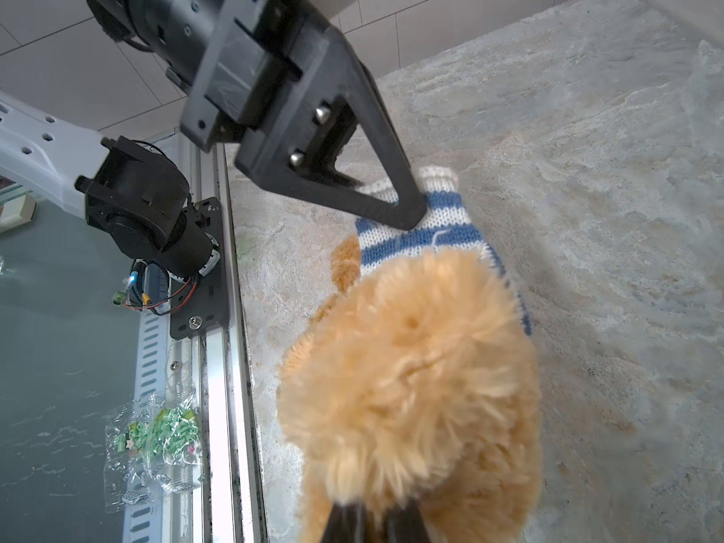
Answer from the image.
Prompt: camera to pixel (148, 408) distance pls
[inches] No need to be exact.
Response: Roughly 13 inches.

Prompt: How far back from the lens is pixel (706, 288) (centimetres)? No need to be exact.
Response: Estimated at 29 centimetres.

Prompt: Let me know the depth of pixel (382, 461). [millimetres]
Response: 71 millimetres from the camera.

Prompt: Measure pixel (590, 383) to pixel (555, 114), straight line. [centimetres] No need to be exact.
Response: About 34 centimetres apart.

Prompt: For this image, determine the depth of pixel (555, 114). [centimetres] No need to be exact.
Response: I'd say 43 centimetres.

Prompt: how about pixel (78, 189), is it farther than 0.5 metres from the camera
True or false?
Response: False.

